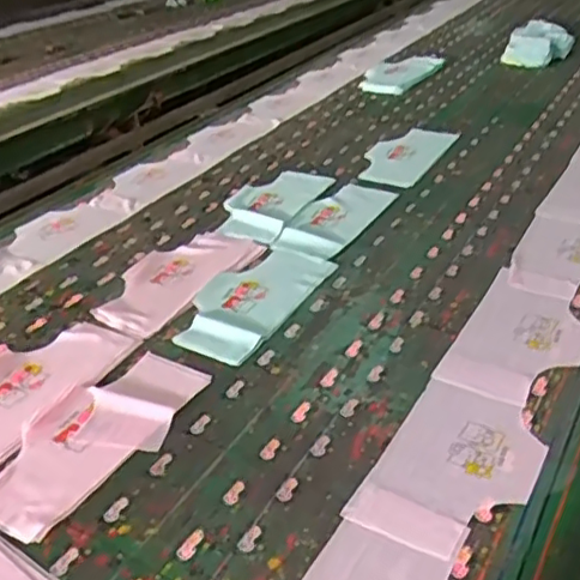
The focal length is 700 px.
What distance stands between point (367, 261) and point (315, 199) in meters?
0.26

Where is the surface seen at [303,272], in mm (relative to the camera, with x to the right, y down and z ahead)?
(23, -29, 1163)

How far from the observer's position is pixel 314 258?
120.0 centimetres

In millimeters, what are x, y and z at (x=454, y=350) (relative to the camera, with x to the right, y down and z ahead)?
(229, 84, 966)

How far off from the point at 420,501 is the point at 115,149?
1859mm

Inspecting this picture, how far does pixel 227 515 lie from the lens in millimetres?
757

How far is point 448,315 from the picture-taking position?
1.03 m

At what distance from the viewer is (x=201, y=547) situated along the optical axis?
726mm

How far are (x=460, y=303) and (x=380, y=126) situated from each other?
822mm

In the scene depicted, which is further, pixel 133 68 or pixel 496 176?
pixel 133 68

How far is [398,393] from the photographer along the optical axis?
35.25 inches

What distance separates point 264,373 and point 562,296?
46.7cm

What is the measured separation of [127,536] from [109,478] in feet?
0.33

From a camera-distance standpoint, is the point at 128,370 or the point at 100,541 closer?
the point at 100,541

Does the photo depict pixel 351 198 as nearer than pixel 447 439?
No

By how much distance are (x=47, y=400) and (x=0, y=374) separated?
101mm

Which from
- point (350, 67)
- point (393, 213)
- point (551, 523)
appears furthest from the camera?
point (350, 67)

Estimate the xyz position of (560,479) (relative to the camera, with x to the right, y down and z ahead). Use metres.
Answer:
(0.299, 0.210, 0.765)

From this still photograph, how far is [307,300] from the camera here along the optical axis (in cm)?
109.8

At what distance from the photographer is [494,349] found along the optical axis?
960 mm

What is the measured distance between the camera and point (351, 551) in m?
0.70

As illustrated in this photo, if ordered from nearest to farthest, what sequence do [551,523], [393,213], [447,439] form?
[551,523] < [447,439] < [393,213]

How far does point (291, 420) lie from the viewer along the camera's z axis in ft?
2.88
